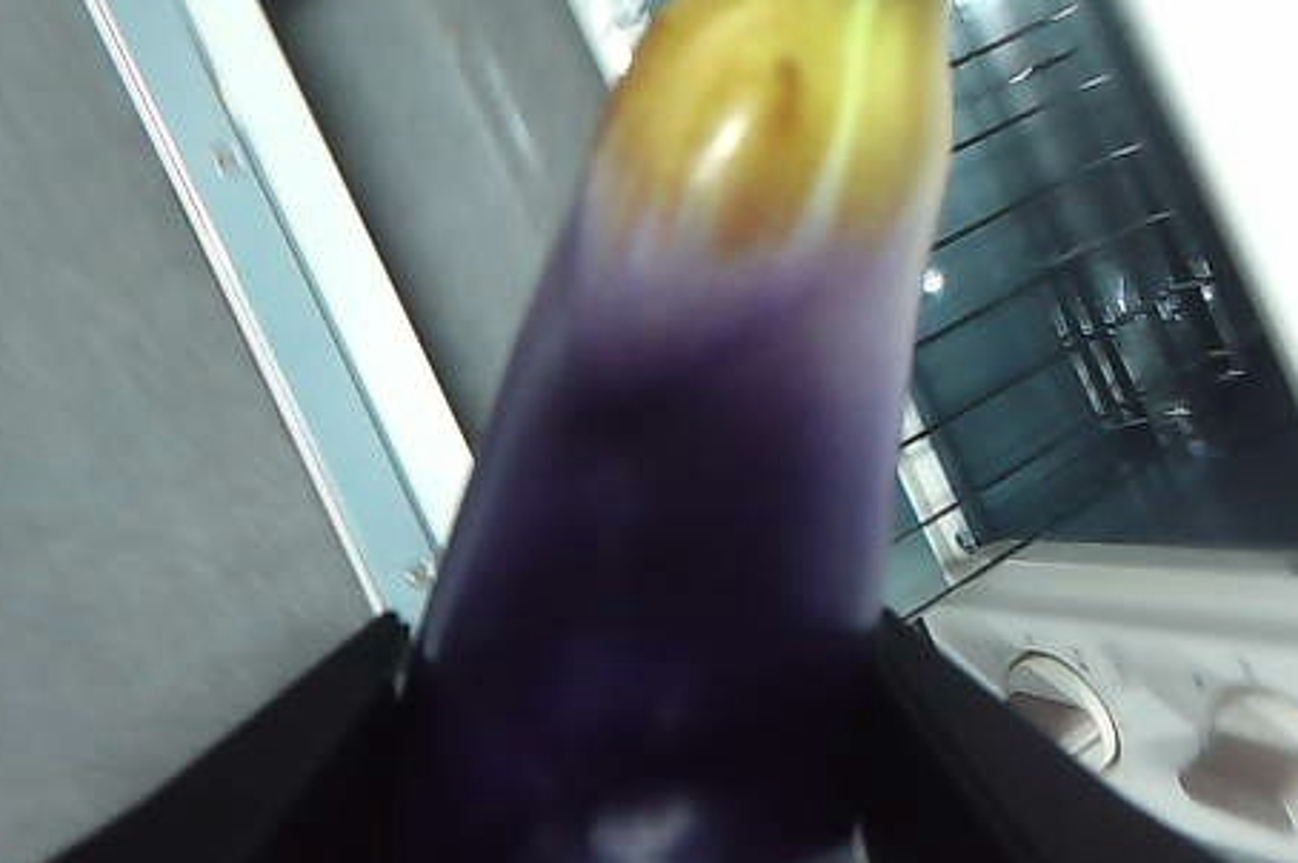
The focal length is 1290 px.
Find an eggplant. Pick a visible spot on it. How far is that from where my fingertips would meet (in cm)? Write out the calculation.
Where the fingertips would meet: at (630, 648), depth ≈ 12.3 cm
Eggplant: at (687, 515), depth ≈ 9.1 cm
Ahead = object depth − fingertip depth = 9.1 − 12.3 = -3.2 cm
Right of the fingertips ≈ 0.4 cm
Down from the fingertips ≈ -1.7 cm
Distance = √(ahead² + right² + down²) = √((-3.2)² + 0.4² + (-1.7)²) = 3.6 cm
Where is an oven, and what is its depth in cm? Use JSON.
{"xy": [1285, 1], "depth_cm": 25.1}
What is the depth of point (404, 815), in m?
0.10
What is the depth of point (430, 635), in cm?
10.1
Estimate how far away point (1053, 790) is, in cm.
8.5
